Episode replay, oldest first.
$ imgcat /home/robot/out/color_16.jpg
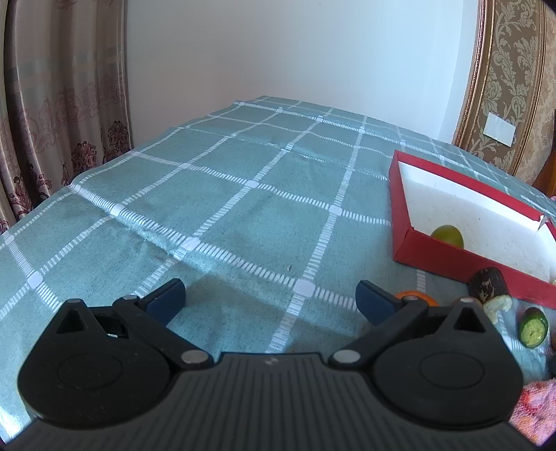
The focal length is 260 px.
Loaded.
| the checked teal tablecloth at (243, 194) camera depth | 25.3 cm. |
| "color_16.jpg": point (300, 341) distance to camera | 13.5 cm. |
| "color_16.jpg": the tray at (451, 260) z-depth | 16.7 cm. |
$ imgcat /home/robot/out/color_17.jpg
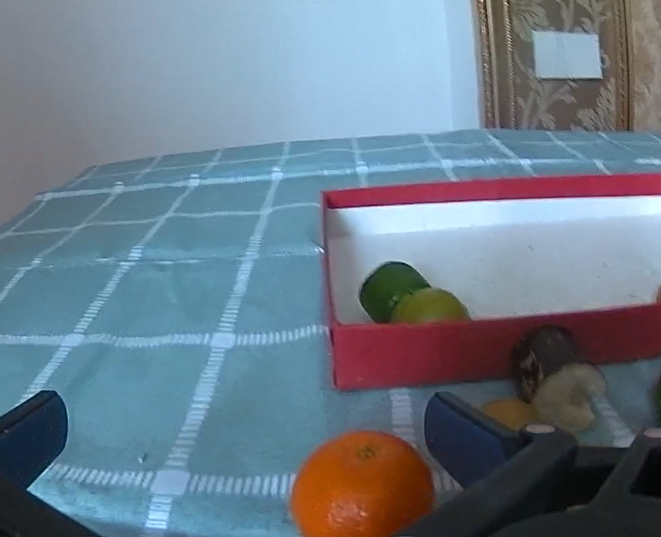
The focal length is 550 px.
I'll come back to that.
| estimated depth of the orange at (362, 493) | 14.4 cm. |
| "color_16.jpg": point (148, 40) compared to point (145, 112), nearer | Point (148, 40). |
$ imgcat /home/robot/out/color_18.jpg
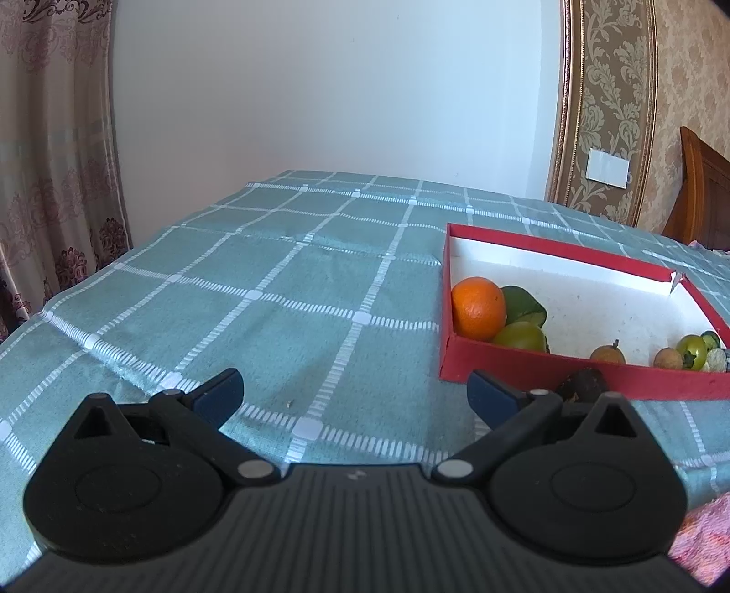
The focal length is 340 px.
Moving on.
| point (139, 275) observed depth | 29.0 cm. |
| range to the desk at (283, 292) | 27.3 cm. |
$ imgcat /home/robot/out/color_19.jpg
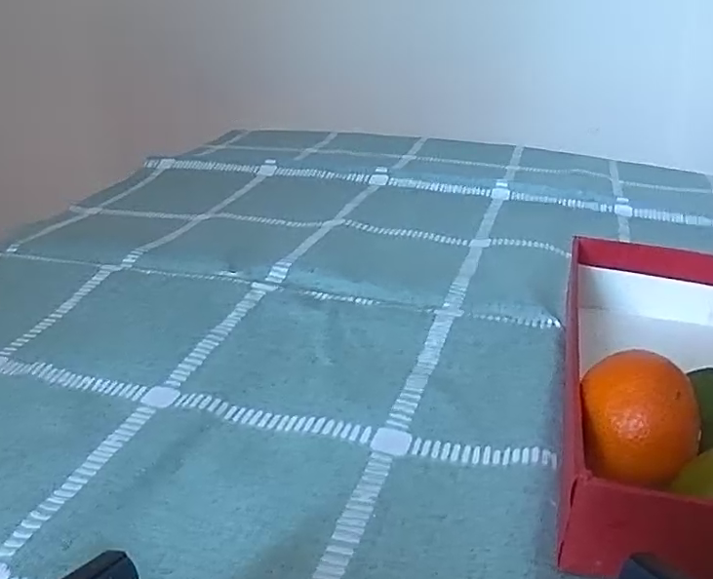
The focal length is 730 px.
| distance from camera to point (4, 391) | 26.9 cm. |
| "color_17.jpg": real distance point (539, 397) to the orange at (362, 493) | 8.7 cm. |
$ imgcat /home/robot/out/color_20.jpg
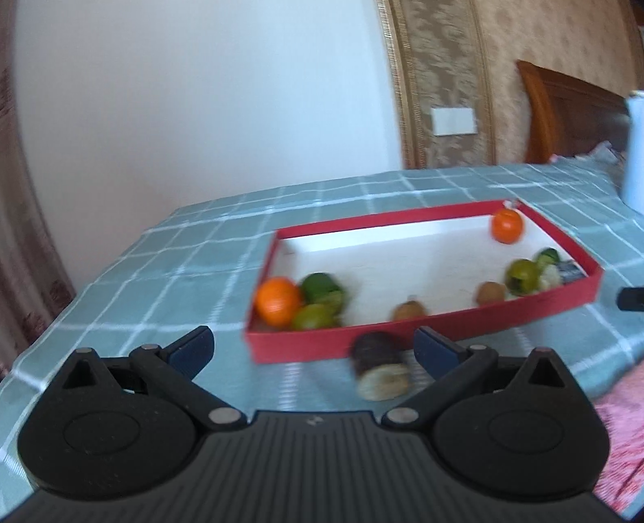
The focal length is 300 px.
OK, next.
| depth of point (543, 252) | 23.8 cm. |
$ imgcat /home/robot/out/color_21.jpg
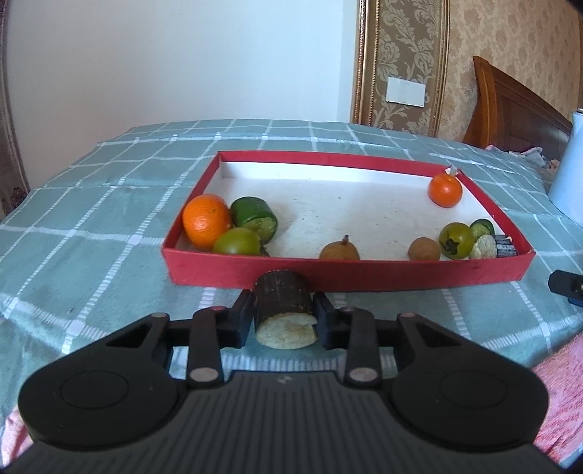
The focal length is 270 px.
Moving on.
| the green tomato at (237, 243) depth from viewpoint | 17.4 cm. |
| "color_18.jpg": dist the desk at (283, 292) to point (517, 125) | 83.8 cm. |
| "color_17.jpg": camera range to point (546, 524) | 6.6 cm. |
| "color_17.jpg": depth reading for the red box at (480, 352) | 22.5 cm. |
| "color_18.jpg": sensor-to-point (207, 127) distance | 76.6 cm. |
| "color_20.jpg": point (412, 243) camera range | 34.8 cm. |
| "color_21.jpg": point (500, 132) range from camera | 88.0 cm. |
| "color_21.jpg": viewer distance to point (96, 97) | 63.6 cm. |
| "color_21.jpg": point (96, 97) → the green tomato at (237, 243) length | 85.2 cm. |
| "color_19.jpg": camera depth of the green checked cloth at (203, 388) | 27.3 cm. |
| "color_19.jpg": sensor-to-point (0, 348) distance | 30.5 cm. |
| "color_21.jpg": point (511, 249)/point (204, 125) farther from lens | Point (204, 125). |
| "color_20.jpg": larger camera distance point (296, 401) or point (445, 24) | Point (445, 24). |
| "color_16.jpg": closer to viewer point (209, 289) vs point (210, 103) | Point (209, 289). |
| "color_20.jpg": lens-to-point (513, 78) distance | 87.4 cm. |
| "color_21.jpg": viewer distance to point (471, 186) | 28.5 cm. |
